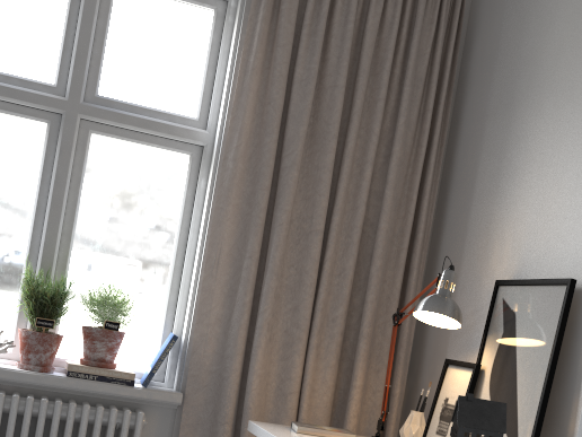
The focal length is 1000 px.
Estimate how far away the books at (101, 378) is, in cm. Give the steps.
Edges: (67, 370), (135, 380)
Physical size ≈ 25.0 cm
Size in the image = sqrt((135 - 67)^2 + (380 - 370)^2) = 69 px
Distance = focal length * physical size / size in the image = 1000 * 25.0 / 69 = 362.3 cm
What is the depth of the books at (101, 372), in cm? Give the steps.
Edges: (66, 369), (135, 380)
Physical size ≈ 25.3 cm
Size in the image = sqrt((135 - 66)^2 + (380 - 369)^2) = 70 px
Distance = focal length * physical size / size in the image = 1000 * 25.3 / 70 = 361.4 cm
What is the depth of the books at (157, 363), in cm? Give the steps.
Edges: (175, 334), (142, 386)
Physical size ≈ 23.2 cm
Size in the image = sqrt((175 - 142)^2 + (386 - 334)^2) = 62 px
Distance = focal length * physical size / size in the image = 1000 * 23.2 / 62 = 374.2 cm
